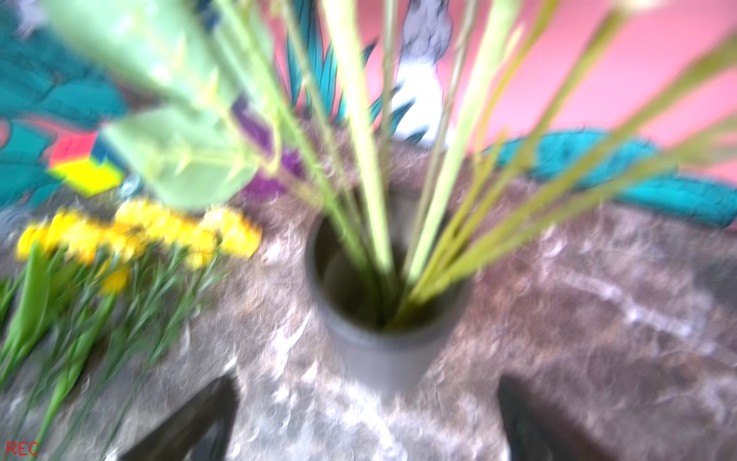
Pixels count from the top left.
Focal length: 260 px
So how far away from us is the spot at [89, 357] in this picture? roughly 11.7 inches
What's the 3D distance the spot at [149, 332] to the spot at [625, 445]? roughly 19.7 inches
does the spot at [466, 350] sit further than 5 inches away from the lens yes
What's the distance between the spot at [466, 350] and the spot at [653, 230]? roughly 11.7 inches
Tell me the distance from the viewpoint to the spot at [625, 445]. roughly 9.4 inches
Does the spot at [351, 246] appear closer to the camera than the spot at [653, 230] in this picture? yes
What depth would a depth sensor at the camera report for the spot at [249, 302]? roughly 12.5 inches
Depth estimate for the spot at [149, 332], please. roughly 11.6 inches
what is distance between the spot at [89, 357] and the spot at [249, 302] roughly 7.3 inches
